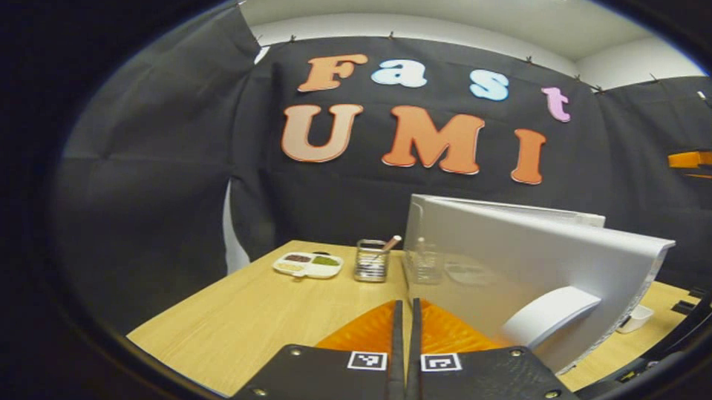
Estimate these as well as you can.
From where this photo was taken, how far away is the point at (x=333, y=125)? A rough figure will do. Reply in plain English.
Roughly 0.87 metres from the viewpoint.
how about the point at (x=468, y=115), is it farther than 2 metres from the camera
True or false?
False.
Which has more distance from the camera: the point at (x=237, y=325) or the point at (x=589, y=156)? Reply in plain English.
It's the point at (x=589, y=156).
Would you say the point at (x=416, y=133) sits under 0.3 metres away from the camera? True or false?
False.
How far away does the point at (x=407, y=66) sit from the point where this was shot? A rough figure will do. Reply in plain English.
The point at (x=407, y=66) sits about 0.84 metres away.
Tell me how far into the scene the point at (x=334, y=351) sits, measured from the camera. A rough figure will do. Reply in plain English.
The point at (x=334, y=351) sits about 0.08 metres away.
